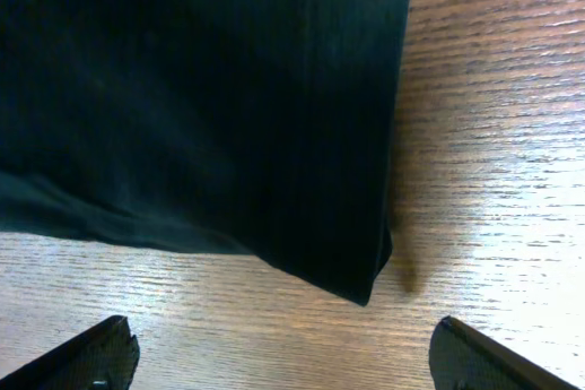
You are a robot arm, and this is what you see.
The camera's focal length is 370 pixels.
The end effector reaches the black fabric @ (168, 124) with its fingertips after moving 1.2 inches to the left, 1.9 inches up and 1.0 inches forward.
